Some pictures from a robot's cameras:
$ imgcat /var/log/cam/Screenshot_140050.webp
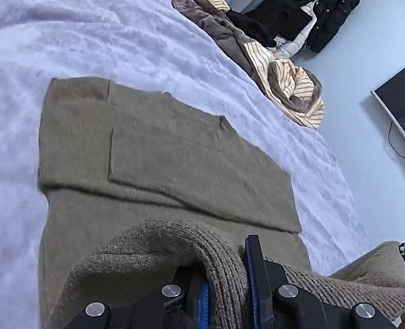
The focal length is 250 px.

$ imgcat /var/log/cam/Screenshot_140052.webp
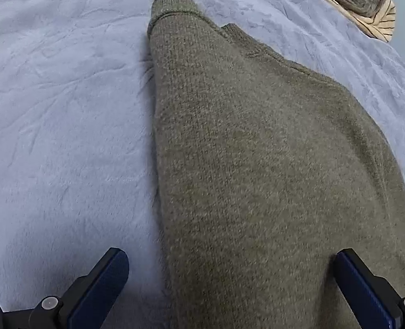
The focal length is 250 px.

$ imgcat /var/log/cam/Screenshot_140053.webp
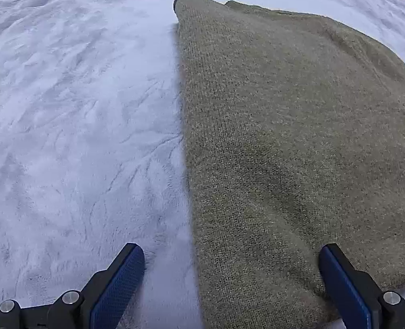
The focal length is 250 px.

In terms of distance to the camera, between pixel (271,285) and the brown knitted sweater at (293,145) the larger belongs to the brown knitted sweater at (293,145).
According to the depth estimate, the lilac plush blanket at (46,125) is 170 mm from the camera.
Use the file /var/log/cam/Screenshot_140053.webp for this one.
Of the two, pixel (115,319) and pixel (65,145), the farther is pixel (65,145).
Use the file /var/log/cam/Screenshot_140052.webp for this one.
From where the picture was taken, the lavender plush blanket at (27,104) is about 111 mm away.
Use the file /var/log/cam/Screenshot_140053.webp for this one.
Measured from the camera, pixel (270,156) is 114 mm away.
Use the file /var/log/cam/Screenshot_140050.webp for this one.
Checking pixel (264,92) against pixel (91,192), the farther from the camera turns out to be pixel (264,92).
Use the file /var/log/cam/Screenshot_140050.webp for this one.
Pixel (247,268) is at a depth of 91 mm.
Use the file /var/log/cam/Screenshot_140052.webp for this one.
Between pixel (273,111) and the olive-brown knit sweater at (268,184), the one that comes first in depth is the olive-brown knit sweater at (268,184).
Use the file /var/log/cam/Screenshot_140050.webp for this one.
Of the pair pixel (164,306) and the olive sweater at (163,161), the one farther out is the olive sweater at (163,161).
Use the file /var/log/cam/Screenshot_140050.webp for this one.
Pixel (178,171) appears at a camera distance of 337 mm.
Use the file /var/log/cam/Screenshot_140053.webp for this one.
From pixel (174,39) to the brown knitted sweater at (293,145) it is 185 mm.
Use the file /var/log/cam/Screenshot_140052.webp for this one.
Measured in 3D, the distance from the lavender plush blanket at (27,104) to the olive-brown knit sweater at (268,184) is 133 mm.
